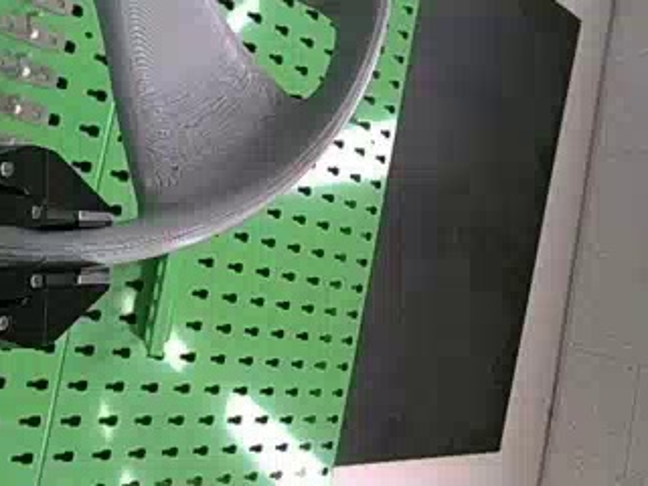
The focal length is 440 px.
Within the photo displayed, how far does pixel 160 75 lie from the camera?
0.510 ft

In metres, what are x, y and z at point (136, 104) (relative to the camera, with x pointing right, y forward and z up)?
(-0.068, 0.152, 0.050)

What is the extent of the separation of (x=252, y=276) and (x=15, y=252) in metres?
0.590

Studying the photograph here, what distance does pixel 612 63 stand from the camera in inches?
56.16

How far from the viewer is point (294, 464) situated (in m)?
0.769

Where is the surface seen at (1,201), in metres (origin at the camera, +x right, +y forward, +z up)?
(-0.080, 0.100, 0.010)

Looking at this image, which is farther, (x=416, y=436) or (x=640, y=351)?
(x=640, y=351)

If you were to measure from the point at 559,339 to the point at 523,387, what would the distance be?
20.8 cm

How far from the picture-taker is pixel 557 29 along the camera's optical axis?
3.970 feet

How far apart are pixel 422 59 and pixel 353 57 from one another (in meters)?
0.855

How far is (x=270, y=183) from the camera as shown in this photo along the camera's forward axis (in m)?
0.170

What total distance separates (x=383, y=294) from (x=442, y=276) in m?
0.177

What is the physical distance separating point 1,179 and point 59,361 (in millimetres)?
558

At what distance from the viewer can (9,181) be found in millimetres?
105

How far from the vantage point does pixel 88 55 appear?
0.558 m

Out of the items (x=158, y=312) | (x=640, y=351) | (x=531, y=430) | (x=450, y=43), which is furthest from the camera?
(x=531, y=430)

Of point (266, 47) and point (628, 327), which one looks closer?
point (266, 47)

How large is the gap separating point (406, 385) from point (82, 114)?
2.757 ft

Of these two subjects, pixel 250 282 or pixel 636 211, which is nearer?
pixel 250 282

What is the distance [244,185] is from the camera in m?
0.169

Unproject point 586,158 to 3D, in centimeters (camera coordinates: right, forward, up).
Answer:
(80.3, 141.6, 25.9)

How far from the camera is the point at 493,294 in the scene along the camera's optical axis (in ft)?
3.756

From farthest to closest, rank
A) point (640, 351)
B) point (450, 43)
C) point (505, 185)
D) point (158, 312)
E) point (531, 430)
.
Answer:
point (531, 430) > point (640, 351) > point (505, 185) > point (450, 43) > point (158, 312)
